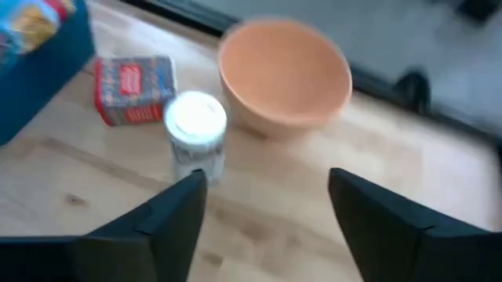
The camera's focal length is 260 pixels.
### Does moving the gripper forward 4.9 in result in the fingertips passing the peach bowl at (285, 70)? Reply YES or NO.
NO

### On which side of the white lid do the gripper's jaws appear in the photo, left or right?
Right

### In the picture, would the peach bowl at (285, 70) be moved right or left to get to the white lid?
Left

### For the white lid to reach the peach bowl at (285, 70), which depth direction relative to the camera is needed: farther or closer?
Farther

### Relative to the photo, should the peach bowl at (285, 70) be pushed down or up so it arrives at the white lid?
Down

